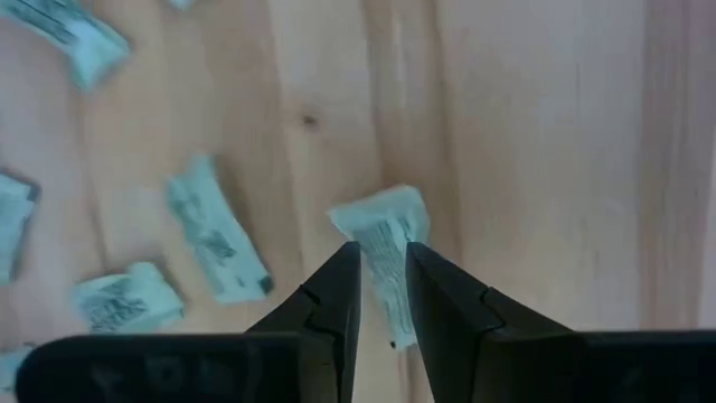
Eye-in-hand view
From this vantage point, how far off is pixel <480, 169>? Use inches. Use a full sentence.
Pixel <480, 169> appears at a camera distance of 4.6 in.
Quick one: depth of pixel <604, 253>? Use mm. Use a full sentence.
Relative to the camera, pixel <604, 253> sits at a depth of 114 mm.
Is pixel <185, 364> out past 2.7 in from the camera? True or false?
False.
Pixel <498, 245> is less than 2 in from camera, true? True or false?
False.
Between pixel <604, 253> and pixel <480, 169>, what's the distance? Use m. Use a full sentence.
Measured point to point, pixel <604, 253> and pixel <480, 169> are 0.047 m apart.
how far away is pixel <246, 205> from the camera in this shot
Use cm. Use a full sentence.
The depth of pixel <246, 205> is 13.8 cm.
